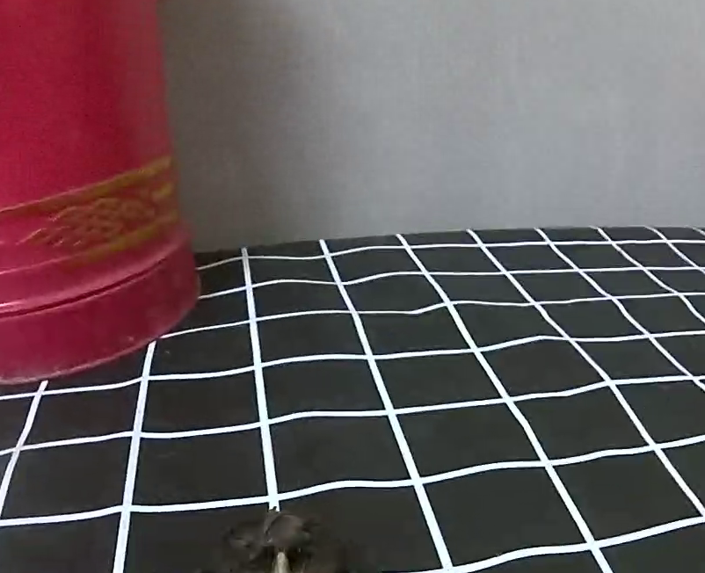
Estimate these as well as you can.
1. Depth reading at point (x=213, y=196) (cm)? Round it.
about 41cm
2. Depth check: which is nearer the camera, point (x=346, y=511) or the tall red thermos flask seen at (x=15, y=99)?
point (x=346, y=511)
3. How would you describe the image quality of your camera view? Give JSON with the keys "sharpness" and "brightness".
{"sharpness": "slightly soft", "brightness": "moderate"}
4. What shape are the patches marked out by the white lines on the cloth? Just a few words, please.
Four-sided, like squares
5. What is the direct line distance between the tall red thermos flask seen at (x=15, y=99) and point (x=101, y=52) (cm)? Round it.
about 4cm
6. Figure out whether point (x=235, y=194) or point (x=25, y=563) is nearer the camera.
point (x=25, y=563)
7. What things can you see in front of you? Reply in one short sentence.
I can see the lower part of a red container with gold decoration, a black cloth with white grid lines, a plain grey wall, and a small dark object at the bottom edge.
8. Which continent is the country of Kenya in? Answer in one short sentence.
Kenya is in Africa.
